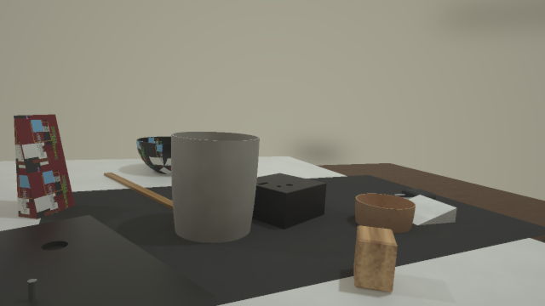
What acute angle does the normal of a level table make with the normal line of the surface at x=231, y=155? 89°.
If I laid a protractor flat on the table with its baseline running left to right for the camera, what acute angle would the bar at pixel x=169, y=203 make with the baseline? 46°.
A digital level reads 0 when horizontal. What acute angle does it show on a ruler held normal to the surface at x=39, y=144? 12°.
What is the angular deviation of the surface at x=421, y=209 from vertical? 73°.
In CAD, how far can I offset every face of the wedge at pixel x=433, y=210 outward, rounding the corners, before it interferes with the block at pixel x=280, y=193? 8.9 centimetres.
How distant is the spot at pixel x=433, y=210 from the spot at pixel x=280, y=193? 19.6 centimetres.
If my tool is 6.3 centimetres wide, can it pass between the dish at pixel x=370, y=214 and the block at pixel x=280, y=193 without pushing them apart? No.
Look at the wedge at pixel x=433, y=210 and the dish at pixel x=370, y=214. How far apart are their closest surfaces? 0.7 centimetres.
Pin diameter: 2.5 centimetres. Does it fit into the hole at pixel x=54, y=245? No.
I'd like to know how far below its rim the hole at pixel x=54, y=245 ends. 0.4 centimetres.
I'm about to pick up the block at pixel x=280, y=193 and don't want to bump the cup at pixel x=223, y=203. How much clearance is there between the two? 1.2 centimetres.
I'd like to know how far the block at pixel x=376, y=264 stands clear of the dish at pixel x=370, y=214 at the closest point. 9.6 centimetres.
